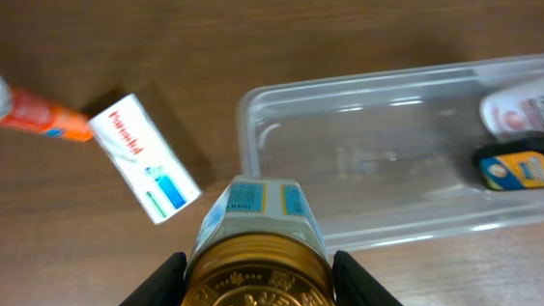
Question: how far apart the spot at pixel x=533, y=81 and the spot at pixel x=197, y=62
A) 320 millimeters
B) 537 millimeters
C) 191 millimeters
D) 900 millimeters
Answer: A

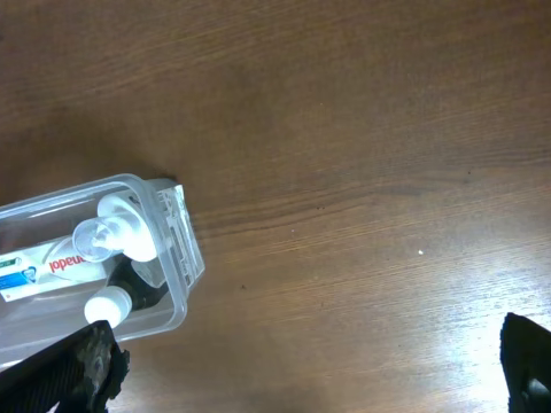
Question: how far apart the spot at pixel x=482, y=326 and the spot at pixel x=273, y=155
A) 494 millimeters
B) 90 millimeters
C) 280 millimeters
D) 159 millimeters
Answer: C

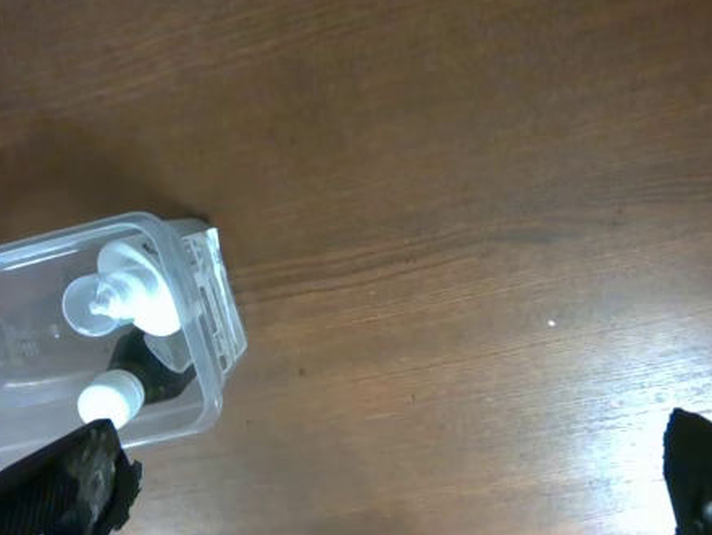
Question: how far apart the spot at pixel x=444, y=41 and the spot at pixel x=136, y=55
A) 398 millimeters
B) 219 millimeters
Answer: B

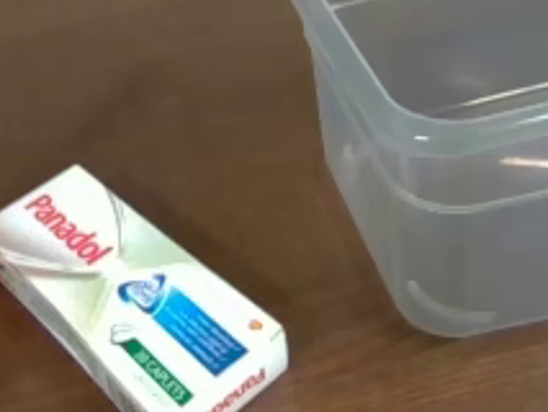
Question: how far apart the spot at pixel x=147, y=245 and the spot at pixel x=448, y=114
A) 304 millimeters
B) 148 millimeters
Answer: B

